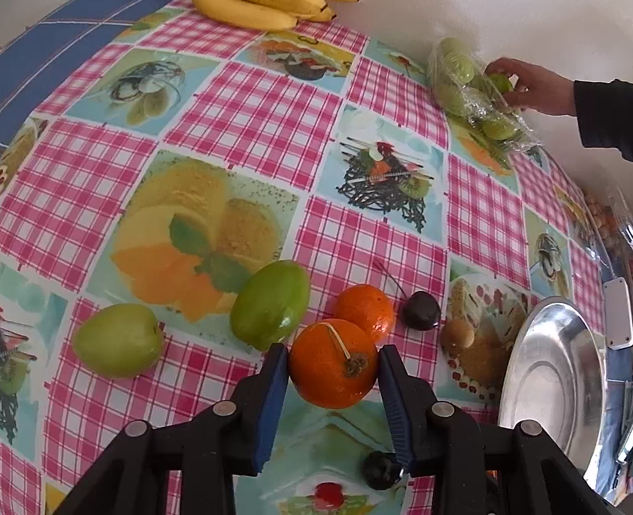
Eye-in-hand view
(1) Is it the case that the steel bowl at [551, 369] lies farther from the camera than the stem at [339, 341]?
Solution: Yes.
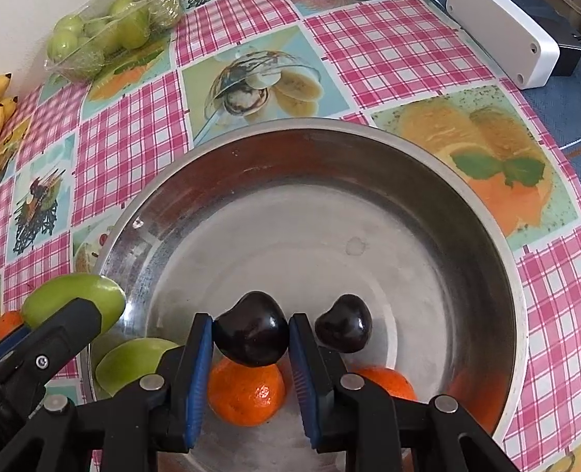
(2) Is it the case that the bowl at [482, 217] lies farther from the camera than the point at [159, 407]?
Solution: Yes.
